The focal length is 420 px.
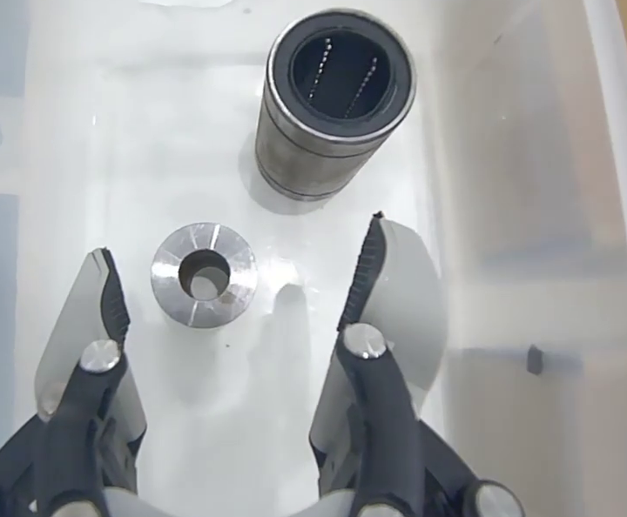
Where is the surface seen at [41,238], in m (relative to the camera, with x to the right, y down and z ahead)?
(-0.125, -0.009, 0.174)

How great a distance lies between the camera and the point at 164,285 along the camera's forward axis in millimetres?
141

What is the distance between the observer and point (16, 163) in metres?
0.14

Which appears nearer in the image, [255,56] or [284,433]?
[284,433]

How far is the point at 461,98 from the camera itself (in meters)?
0.20

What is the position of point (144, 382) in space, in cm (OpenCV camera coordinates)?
(-7.7, 5.7, 18.0)

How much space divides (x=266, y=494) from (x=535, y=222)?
156 mm

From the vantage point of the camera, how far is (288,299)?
19.8 centimetres

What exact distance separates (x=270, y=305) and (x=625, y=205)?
0.441 ft

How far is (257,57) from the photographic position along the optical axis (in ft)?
0.69

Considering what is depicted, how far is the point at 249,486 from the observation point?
0.18 metres

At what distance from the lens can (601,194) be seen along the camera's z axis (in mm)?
129

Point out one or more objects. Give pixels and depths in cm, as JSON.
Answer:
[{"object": "bin", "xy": [584, 67], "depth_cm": 13.2}]

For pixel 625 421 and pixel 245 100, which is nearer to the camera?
pixel 625 421

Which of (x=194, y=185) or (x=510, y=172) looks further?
(x=194, y=185)

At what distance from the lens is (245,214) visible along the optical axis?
0.20m

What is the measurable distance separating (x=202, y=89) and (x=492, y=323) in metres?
0.17

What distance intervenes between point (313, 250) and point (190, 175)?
0.07 metres
